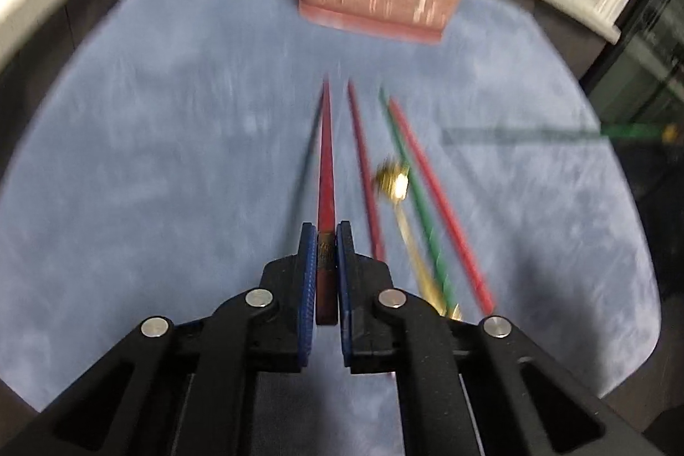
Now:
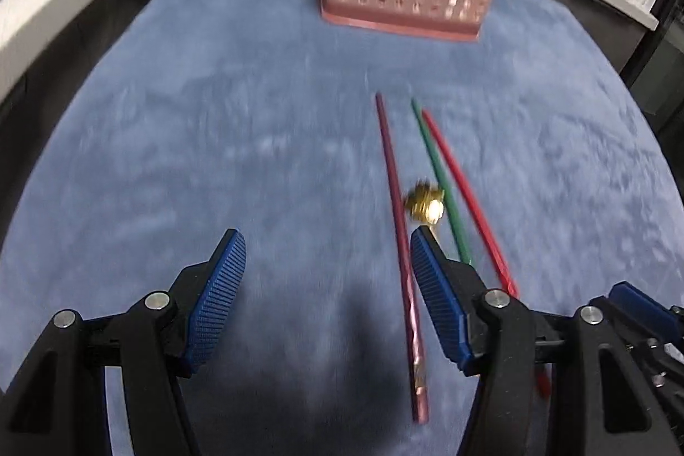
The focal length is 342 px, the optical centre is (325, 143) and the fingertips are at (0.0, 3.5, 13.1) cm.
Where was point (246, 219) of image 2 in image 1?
[233, 190]
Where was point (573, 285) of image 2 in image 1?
[524, 262]
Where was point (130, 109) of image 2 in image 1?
[121, 85]
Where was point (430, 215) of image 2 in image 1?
[397, 191]
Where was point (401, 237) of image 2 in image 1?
[370, 210]
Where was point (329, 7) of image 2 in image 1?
[307, 3]
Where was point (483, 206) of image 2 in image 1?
[443, 187]
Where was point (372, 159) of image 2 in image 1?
[344, 141]
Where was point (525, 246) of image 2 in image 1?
[481, 224]
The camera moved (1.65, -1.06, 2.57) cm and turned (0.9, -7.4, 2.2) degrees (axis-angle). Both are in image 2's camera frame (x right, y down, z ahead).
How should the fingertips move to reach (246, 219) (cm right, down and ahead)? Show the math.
In image 1: (233, 190)
Lens distortion: small
Without the rotation = (233, 190) rotated by (-0.9, 7.4, -2.2) degrees = (281, 197)
Parallax in x = 281 - 246 = 35 px
Pixels from centre = 281 - 325 = -44 px
Depth = (focal length * move right - pixels from centre * move ahead) / parallax = (342 * 1.65 - (-44) * 2.57) / 35 = (564.3 - (-113.08)) / 35 = 677.38 / 35 = 19.4 cm
Right of the camera ~ -4.7 cm
Down from the camera ~ 4.5 cm
Offset = (right, down, depth) - fingertips = (-4.7, 4.5, 19.4) - (0.0, 3.5, 13.1) = (-4.7, 1.0, 6.3) cm
Would the fingertips close on that exact spot? no
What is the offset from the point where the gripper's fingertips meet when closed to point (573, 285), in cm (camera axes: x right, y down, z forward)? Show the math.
In image 1: (524, 262)
Lens distortion: too large to triangulate
Estimated depth ~ 18.8 cm
Right of the camera ~ 18.4 cm
Down from the camera ~ 10.6 cm
Offset = (right, down, depth) - fingertips = (18.4, 10.6, 18.8) - (0.0, 3.5, 13.1) = (18.4, 7.1, 5.7) cm
Would the fingertips close on that exact spot? no
